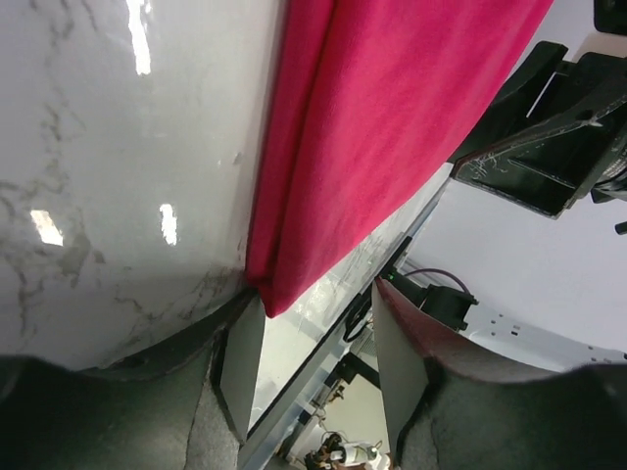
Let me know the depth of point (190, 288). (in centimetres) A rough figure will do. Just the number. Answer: 11
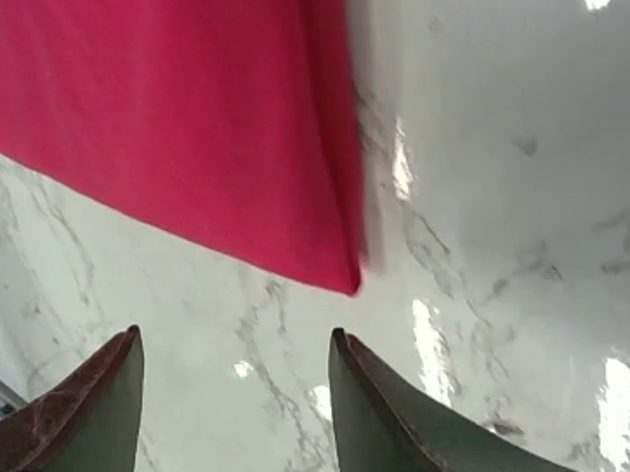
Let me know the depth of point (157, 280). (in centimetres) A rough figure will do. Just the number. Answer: 28
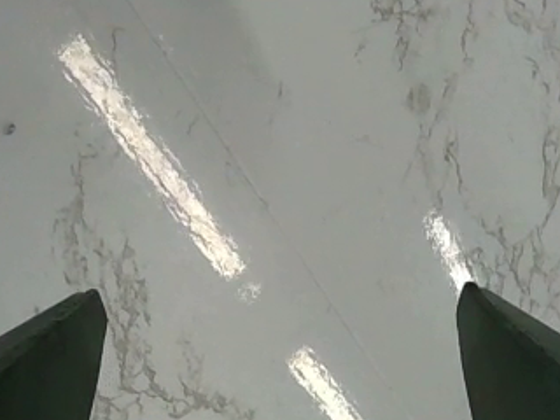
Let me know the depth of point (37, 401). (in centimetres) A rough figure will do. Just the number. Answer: 11
